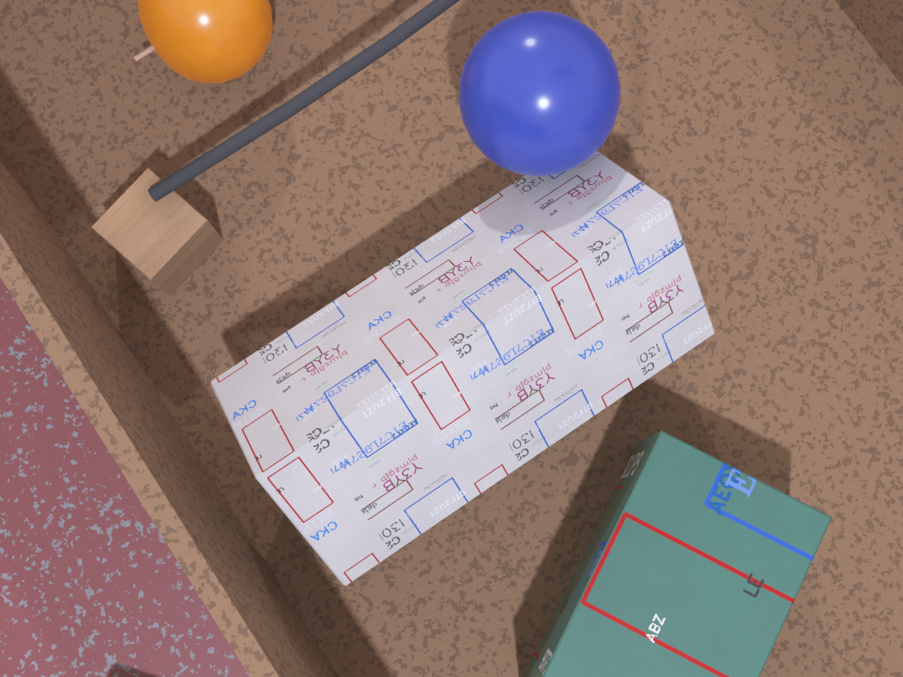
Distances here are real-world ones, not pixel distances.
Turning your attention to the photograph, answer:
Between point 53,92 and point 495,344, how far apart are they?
273 millimetres

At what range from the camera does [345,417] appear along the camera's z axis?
0.426 metres

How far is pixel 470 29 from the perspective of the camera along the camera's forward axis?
0.562m

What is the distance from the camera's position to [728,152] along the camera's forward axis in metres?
0.551

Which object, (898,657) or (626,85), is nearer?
(898,657)

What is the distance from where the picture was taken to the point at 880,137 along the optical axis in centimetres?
55.2

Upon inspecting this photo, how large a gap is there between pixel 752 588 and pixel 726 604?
1.2 cm

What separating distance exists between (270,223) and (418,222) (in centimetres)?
7.2

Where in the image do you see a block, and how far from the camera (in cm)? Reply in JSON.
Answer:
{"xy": [158, 233], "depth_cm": 50.6}

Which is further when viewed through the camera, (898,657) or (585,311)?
(898,657)

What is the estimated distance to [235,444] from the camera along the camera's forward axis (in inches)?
20.76

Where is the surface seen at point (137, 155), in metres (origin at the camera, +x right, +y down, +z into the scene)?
(-0.153, -0.089, 0.551)

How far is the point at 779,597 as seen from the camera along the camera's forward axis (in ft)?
1.490

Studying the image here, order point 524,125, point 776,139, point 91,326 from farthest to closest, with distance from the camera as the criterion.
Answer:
point 776,139
point 91,326
point 524,125

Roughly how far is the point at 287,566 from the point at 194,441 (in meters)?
0.073

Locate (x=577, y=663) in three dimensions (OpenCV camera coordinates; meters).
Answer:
(0.050, 0.129, 0.450)

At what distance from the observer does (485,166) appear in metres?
0.550

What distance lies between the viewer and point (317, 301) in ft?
1.767
